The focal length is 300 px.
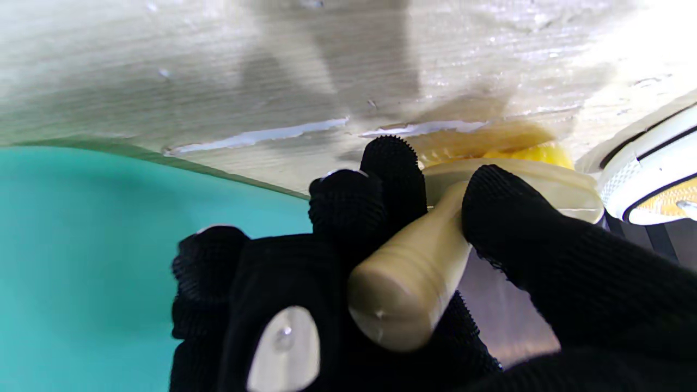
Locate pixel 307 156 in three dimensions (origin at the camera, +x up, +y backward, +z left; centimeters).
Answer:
(1.7, -13.7, 2.2)

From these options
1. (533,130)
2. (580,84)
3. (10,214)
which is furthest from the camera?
(533,130)

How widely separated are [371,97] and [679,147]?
6.56 inches

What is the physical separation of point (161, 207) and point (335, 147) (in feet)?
0.243

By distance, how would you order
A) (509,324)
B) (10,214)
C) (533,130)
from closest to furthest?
1. (10,214)
2. (533,130)
3. (509,324)

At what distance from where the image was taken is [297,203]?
0.181 metres

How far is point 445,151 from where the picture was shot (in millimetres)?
154

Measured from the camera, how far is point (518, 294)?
446mm

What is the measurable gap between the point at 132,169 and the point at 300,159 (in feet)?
0.212

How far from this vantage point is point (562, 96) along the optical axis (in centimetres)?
11.7

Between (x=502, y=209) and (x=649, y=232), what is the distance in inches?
13.36

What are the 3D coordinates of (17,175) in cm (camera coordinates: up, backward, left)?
(0.5, -9.0, 10.4)

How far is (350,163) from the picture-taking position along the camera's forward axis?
0.151m

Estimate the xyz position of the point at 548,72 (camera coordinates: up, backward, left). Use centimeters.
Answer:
(4.1, -9.9, -6.5)

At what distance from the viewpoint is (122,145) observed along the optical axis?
0.346ft

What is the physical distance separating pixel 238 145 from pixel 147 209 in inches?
1.65

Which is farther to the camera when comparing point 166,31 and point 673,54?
point 673,54

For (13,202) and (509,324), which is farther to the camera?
(509,324)

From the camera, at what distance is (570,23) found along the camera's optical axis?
0.079m

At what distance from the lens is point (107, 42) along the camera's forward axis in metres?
0.065

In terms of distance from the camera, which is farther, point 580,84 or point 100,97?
point 580,84

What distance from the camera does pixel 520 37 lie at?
0.082 meters
